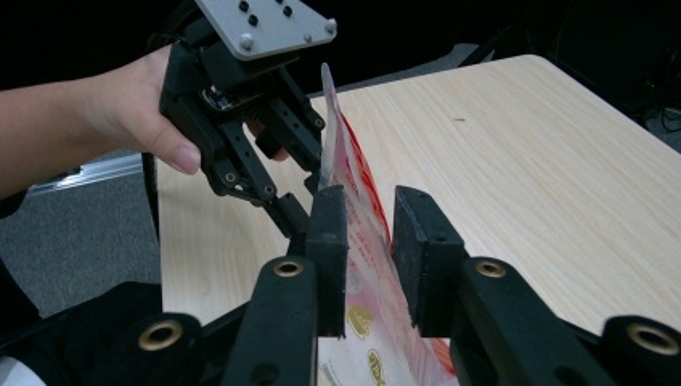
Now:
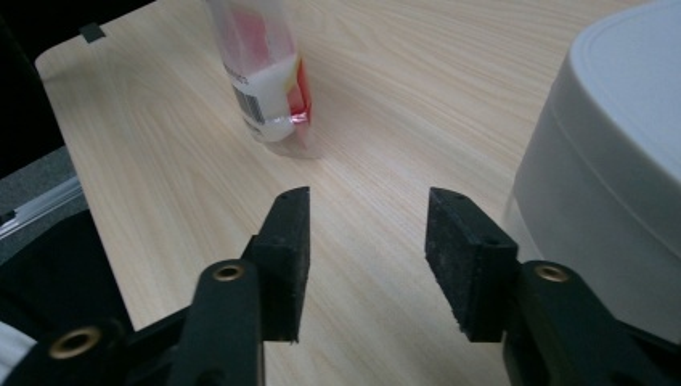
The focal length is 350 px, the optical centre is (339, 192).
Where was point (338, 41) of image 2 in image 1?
hidden
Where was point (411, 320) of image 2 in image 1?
out of view
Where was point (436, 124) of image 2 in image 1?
out of view
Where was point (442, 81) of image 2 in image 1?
hidden
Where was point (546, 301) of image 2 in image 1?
on the gripper
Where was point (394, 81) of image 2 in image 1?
hidden
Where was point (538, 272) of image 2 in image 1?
on the gripper
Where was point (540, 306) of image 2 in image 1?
on the gripper
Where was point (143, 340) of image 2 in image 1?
on the gripper
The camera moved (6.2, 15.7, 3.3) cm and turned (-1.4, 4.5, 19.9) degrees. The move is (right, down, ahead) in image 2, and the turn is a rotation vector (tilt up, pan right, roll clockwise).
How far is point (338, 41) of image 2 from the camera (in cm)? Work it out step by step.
In image 1: hidden, so can't triangulate
Estimated depth ≈ 30.9 cm
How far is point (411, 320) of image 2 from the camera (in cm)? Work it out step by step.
In image 1: out of view, so can't triangulate
Estimated depth ≈ 15.9 cm
